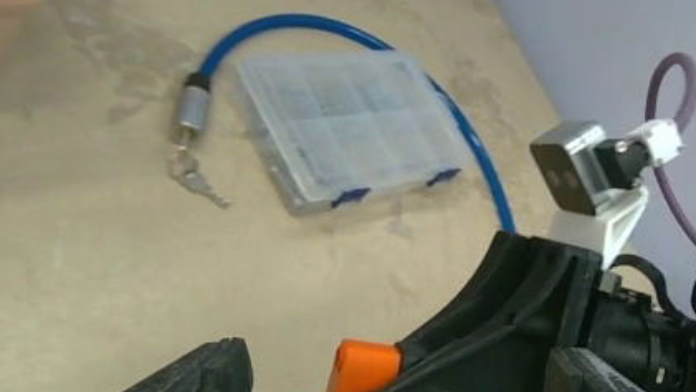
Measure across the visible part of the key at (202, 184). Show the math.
Actual size ≈ 5.2 cm
Edges: (175, 157), (225, 208)
Size in pixels = √((225 - 175)² + (208 - 157)²) = 71 px
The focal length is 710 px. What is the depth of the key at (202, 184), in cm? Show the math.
Distance = focal length · actual size / size in pixels = 710 · 5.2 / 71 = 52.0 cm
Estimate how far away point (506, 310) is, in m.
0.318
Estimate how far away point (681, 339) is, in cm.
34.3
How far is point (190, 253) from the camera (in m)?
0.497
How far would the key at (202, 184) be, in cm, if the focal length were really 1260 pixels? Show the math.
Distance = focal length · actual size / size in pixels = 1260 · 5.2 / 71 = 92.3 cm
